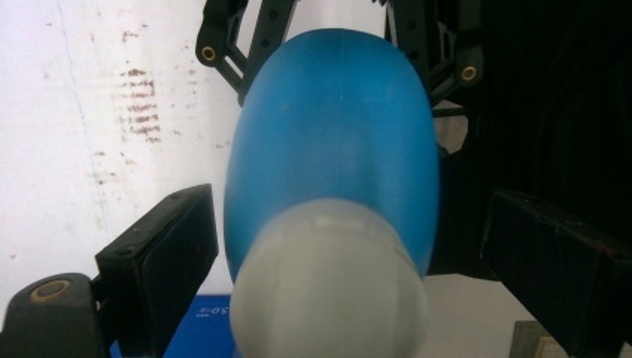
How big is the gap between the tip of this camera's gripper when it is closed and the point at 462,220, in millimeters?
470

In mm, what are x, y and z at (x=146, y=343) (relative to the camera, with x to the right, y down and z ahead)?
(-35, 34, 67)

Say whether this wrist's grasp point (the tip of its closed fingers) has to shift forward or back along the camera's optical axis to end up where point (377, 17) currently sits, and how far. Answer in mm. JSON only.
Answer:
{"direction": "forward", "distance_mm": 223}

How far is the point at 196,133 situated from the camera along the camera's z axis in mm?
345

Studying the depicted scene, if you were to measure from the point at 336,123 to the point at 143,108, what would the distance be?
1.008ft

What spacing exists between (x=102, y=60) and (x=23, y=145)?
122mm

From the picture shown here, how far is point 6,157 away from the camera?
1.079ft

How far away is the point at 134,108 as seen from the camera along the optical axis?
1.081 ft

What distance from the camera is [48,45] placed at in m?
0.31

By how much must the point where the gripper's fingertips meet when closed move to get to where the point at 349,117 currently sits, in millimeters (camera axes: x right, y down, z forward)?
(0, -25, -23)

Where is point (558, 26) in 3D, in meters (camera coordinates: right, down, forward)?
(0.297, -0.189, 0.394)

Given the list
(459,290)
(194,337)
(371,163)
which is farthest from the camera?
(459,290)

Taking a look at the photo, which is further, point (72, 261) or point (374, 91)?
point (72, 261)

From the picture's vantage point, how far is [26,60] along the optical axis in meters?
0.31

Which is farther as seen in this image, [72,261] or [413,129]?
[72,261]

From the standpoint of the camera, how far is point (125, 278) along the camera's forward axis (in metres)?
0.06

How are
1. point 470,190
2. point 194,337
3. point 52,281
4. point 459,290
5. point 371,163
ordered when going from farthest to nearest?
point 459,290
point 470,190
point 194,337
point 371,163
point 52,281

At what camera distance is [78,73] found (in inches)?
12.42

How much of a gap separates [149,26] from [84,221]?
22.2 centimetres

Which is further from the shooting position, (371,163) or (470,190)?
(470,190)

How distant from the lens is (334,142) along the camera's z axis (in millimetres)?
89

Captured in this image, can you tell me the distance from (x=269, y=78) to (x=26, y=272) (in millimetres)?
429

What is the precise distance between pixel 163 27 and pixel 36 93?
0.463 feet

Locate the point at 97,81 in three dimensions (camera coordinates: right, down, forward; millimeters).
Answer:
(-217, -98, 319)

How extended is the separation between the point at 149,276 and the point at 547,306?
88 mm

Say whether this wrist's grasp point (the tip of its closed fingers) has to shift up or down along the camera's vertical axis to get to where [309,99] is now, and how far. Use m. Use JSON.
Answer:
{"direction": "up", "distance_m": 0.031}

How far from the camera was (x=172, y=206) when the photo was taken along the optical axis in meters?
0.08
